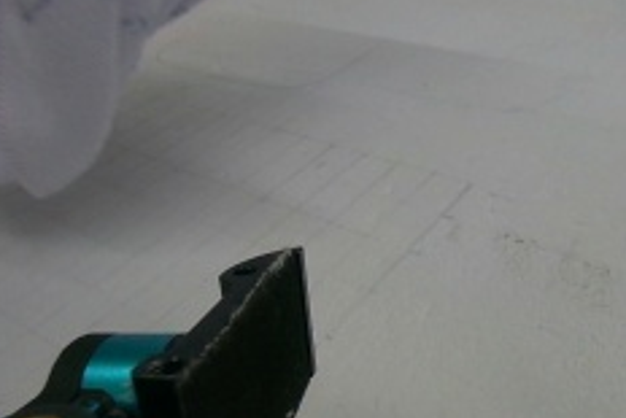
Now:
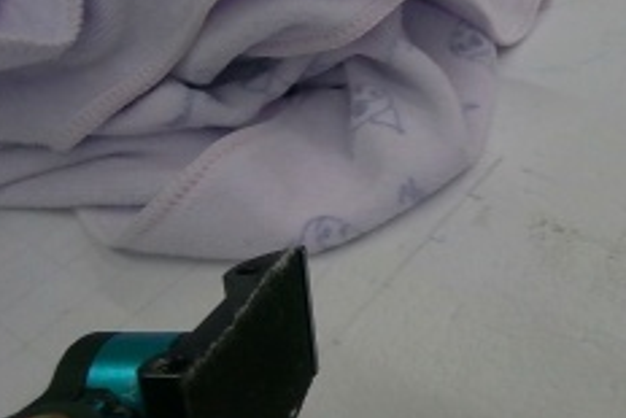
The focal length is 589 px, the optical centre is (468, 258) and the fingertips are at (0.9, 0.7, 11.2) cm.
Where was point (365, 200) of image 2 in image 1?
[351, 219]
